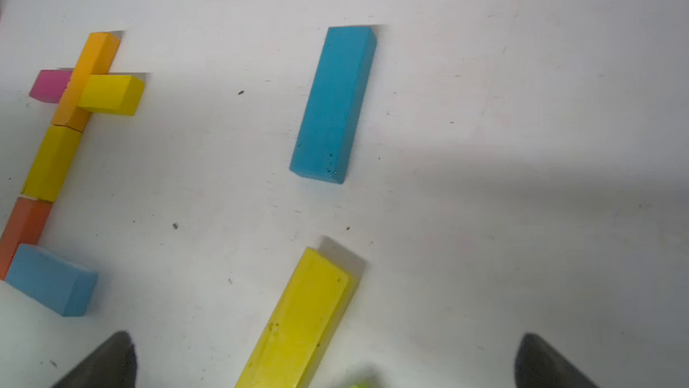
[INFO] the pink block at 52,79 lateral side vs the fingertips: left
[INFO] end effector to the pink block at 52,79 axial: 301 millimeters
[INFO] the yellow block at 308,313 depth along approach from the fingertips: 69 millimeters
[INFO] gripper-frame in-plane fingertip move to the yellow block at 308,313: left by 5 millimeters, down by 67 millimeters
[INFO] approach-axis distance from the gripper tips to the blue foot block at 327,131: 132 millimeters
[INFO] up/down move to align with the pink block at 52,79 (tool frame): down by 34 millimeters
